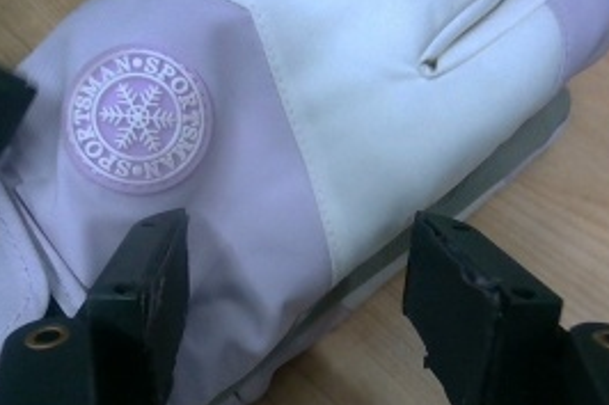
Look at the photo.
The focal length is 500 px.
Q: Would a robot that believes the round lilac badge at 140,120 is further right than the glove at 280,94 in this view be mistaken?
A: yes
Q: Suppose the round lilac badge at 140,120 is centered in the frame; which way should the camera turn to center the glove at 280,94 instead, left or right?
A: right
